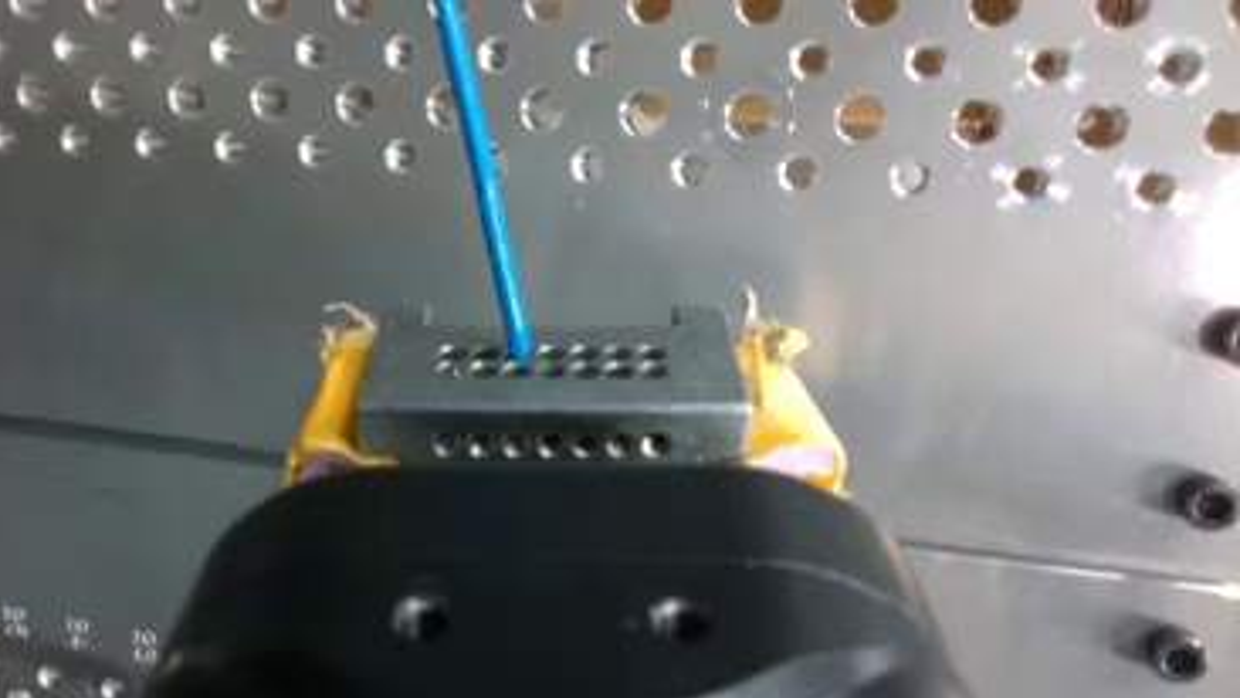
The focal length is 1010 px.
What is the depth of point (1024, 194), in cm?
18.2
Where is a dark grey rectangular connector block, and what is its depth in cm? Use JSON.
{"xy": [628, 394], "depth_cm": 10.7}
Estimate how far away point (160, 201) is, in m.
0.230
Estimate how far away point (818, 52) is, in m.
0.186
